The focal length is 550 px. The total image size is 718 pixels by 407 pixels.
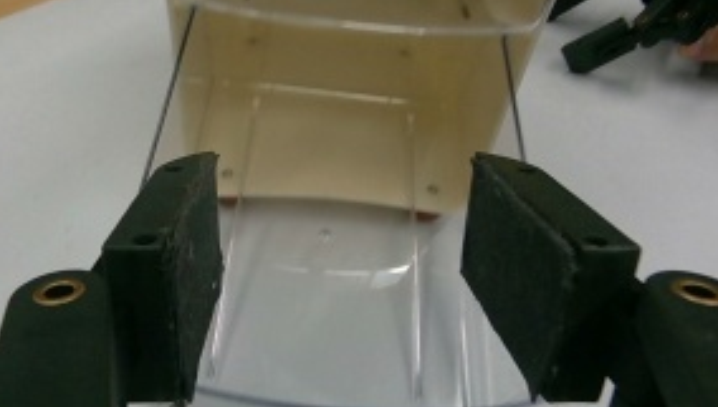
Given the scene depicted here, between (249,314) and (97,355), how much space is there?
0.160 meters

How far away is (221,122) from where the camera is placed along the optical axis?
0.937 feet

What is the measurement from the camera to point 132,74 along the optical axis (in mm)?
321

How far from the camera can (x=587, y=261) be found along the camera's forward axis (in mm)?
78

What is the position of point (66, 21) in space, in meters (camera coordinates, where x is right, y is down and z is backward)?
(-0.199, -0.124, -0.355)

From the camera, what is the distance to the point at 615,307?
81mm

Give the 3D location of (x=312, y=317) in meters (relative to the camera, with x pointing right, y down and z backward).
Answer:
(-0.019, 0.046, -0.221)

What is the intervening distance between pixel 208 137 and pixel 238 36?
0.250 ft

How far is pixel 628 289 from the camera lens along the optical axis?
8.0cm

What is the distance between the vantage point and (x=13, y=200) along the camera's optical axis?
239mm

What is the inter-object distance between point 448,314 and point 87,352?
0.614 feet

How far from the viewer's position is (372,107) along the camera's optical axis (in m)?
0.316

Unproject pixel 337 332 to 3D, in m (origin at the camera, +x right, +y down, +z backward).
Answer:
(-0.009, 0.051, -0.217)

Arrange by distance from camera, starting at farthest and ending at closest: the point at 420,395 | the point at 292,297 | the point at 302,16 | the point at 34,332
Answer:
the point at 292,297 → the point at 420,395 → the point at 302,16 → the point at 34,332

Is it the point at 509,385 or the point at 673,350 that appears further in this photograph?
the point at 509,385

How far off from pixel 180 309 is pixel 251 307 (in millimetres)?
145

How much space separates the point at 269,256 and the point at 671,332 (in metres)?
0.187

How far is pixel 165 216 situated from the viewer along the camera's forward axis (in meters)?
0.082

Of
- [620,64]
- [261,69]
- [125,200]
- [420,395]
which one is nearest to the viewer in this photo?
[420,395]

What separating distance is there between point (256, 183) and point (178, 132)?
0.065 meters

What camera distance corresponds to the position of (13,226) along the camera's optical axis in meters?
0.229

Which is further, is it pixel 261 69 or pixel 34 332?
pixel 261 69

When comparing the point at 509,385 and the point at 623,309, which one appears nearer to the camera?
the point at 623,309
